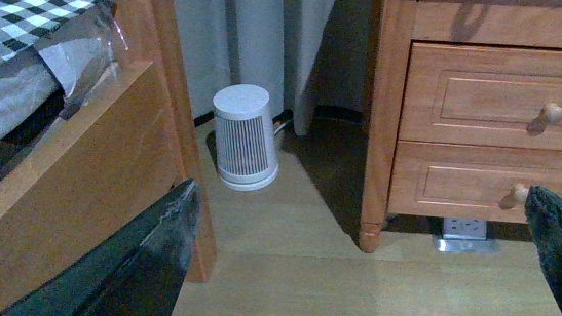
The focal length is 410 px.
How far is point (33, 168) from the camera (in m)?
0.28
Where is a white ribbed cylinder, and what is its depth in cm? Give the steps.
Position in the image: (245, 139)
Edge pixels: (240, 84), (250, 190)
Size in pixels = sqrt((250 - 240)^2 + (190 - 84)^2) = 106 px
Physical size ≈ 22.3 cm
Depth = focal length * physical size / size in pixels = 410 * 22.3 / 106 = 86.3 cm
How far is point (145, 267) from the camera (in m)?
0.08
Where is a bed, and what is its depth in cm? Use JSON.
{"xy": [69, 178], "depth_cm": 30.6}
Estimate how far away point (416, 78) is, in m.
0.51
